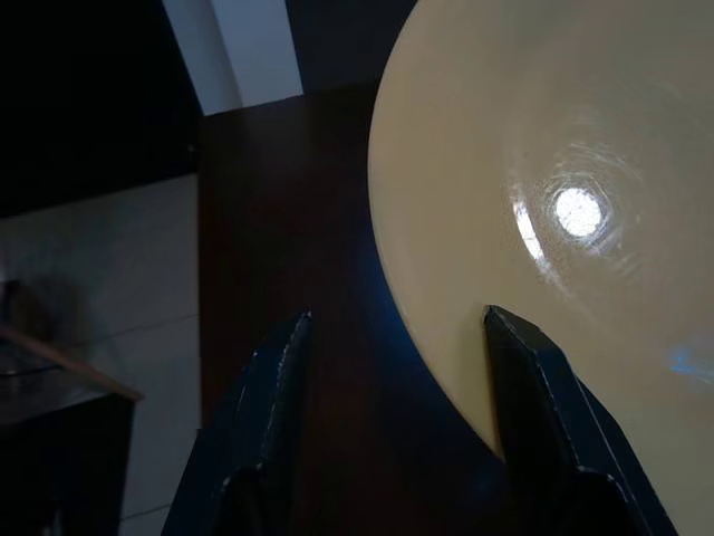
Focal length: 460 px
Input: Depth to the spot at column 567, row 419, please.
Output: approx. 2.9 inches
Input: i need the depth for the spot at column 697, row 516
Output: approx. 3.7 inches
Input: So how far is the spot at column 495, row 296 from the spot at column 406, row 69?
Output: approx. 2.5 inches
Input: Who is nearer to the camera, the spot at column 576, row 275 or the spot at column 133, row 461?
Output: the spot at column 576, row 275
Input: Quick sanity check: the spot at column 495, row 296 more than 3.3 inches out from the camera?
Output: yep
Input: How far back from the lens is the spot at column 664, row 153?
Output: approx. 4.8 inches
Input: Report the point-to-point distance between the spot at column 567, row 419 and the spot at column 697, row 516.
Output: approx. 2.0 inches
